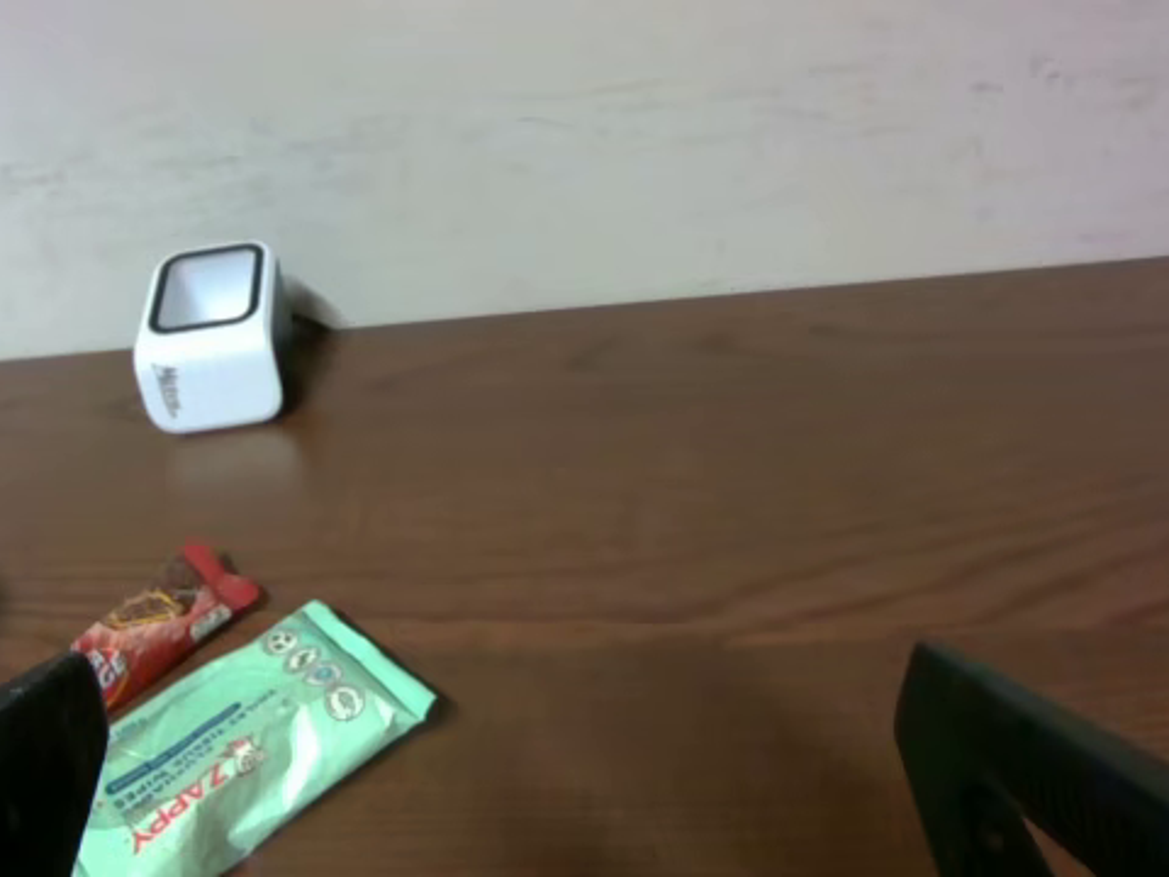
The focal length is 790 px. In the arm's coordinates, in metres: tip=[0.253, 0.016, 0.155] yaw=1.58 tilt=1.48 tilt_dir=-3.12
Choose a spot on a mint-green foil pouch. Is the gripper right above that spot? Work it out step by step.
Mint-green foil pouch: pixel (256, 746)
Where the gripper would land: below the image
Error right in the image: about -0.100 m
Error up in the image: about 0.115 m
Image right, in the arm's axes = (cos(yaw), sin(yaw)) = (cos(1.58), sin(1.58)) = (-0.009, 1.000)
Image up, in the arm's axes = (-sin(yaw), cos(yaw)) = (-1.000, -0.009)
Move = error right * image right + error up * image up = -0.100 * (-0.009, 1.000) + 0.115 * (-1.000, -0.009) = (-0.114, -0.101) m
Goal = tip + move = (0.253, 0.016) + (-0.114, -0.101) = (0.139, -0.085) m
Distance to move = sqrt((-0.114)^2 + (-0.101)^2) = 0.152 m
Lined up (within 0.02 m)? 0.152 >= 0.02, so no
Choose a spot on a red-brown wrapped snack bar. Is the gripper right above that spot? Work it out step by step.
Red-brown wrapped snack bar: pixel (161, 619)
Where the gripper would land: below the image
Error right in the image: about -0.160 m
Error up in the image: about 0.184 m
Image right, in the arm's axes = (cos(yaw), sin(yaw)) = (cos(1.58), sin(1.58)) = (-0.009, 1.000)
Image up, in the arm's axes = (-sin(yaw), cos(yaw)) = (-1.000, -0.009)
Move = error right * image right + error up * image up = -0.160 * (-0.009, 1.000) + 0.184 * (-1.000, -0.009) = (-0.183, -0.162) m
Goal = tip + move = (0.253, 0.016) + (-0.183, -0.162) = (0.070, -0.146) m
Distance to move = sqrt((-0.183)^2 + (-0.162)^2) = 0.244 m
Lined up (within 0.02 m)? 0.244 >= 0.02, so no
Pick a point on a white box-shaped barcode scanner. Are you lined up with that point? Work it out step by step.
White box-shaped barcode scanner: pixel (213, 334)
Where the gripper would land: below the image
Error right in the image: about -0.183 m
Error up in the image: about 0.384 m
Image right, in the arm's axes = (cos(yaw), sin(yaw)) = (cos(1.58), sin(1.58)) = (-0.009, 1.000)
Image up, in the arm's axes = (-sin(yaw), cos(yaw)) = (-1.000, -0.009)
Move = error right * image right + error up * image up = -0.183 * (-0.009, 1.000) + 0.384 * (-1.000, -0.009) = (-0.382, -0.186) m
Goal = tip + move = (0.253, 0.016) + (-0.382, -0.186) = (-0.129, -0.170) m
Distance to move = sqrt((-0.382)^2 + (-0.186)^2) = 0.425 m
Lined up (within 0.02 m)? 0.425 >= 0.02, so no
